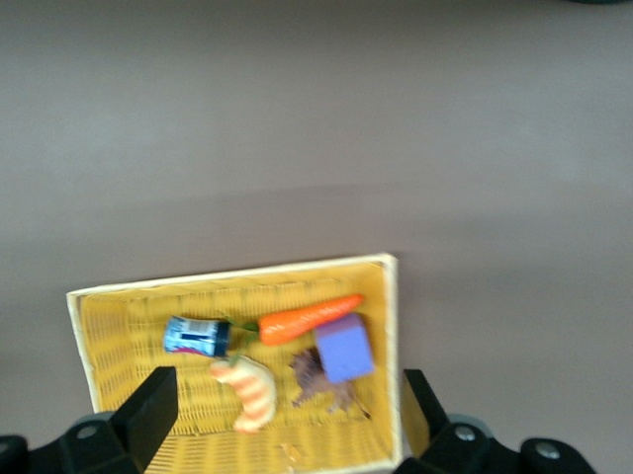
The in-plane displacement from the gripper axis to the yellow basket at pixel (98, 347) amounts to 26.5 centimeters to the left and 11.4 centimeters down.
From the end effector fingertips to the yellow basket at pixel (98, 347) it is 42.1 centimeters.
